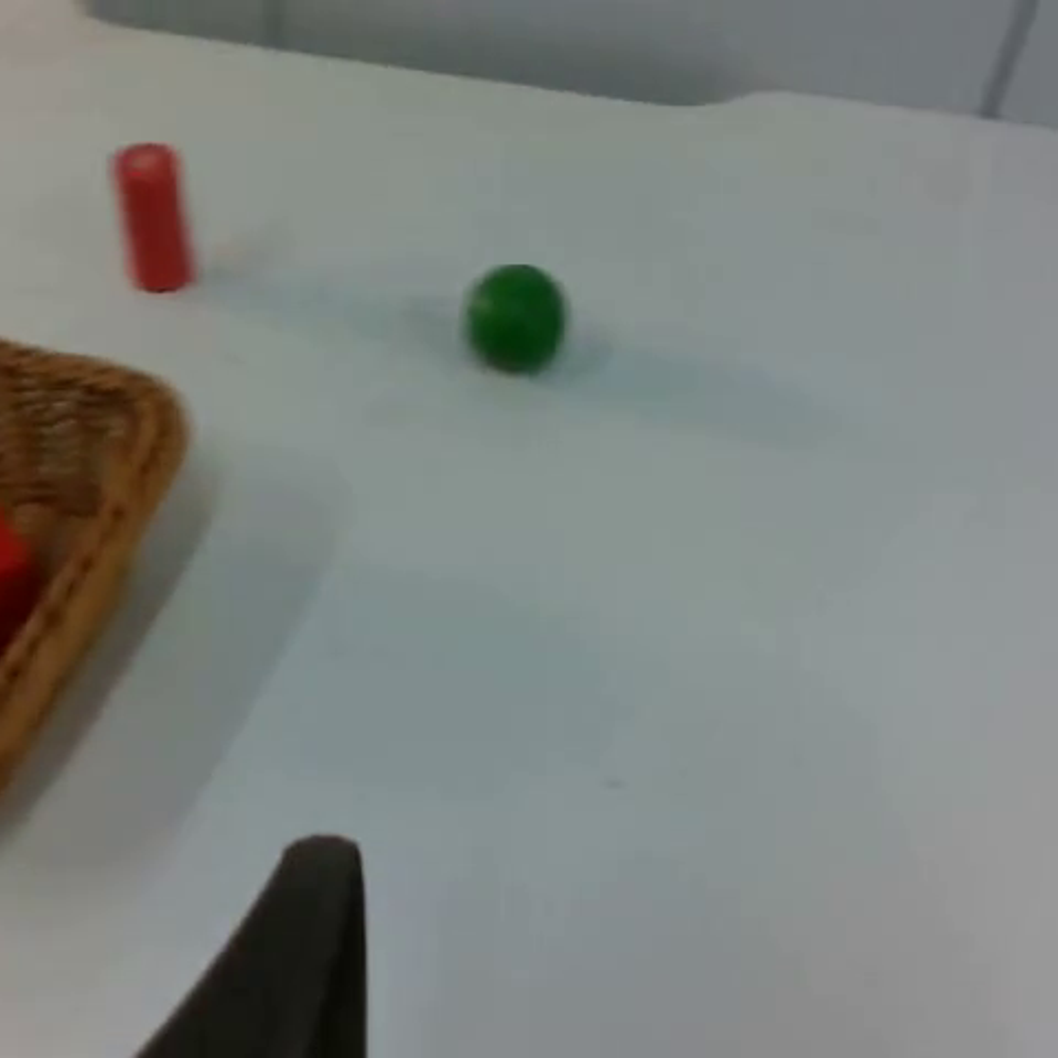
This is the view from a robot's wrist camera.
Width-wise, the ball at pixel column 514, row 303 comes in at 1.6 inches.
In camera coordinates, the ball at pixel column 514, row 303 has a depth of 22.0 inches.
